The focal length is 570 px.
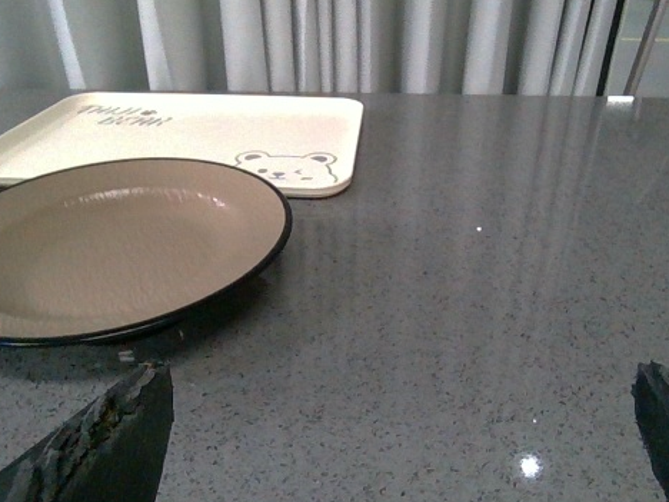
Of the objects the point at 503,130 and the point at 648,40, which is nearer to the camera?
the point at 503,130

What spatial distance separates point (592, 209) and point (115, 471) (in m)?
0.48

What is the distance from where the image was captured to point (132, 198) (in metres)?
0.43

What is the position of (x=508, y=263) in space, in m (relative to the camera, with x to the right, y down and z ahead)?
(0.126, 0.009, 0.412)

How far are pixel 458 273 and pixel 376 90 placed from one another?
0.47 metres

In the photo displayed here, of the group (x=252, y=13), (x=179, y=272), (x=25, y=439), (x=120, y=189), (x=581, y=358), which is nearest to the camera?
(x=25, y=439)

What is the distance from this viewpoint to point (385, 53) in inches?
31.05

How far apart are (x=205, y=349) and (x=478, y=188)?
30.8cm

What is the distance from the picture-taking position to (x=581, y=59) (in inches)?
30.58

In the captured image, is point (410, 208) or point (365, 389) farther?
point (410, 208)

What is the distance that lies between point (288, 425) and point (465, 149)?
0.42 metres

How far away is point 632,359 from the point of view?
0.32m

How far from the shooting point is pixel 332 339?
1.115 ft

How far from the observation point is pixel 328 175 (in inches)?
21.57

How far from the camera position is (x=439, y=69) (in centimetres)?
79.6

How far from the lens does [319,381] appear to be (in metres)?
0.31

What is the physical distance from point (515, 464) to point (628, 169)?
41.3cm

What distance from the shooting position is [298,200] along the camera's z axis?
1.661 feet

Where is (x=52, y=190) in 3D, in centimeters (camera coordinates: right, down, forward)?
(-20.5, -4.4, 41.6)

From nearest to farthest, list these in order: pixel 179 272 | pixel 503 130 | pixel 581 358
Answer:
pixel 581 358
pixel 179 272
pixel 503 130

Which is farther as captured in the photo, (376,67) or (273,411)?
(376,67)

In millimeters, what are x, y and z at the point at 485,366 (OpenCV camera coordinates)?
(84, 65, 317)

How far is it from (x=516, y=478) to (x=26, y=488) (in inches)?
9.13
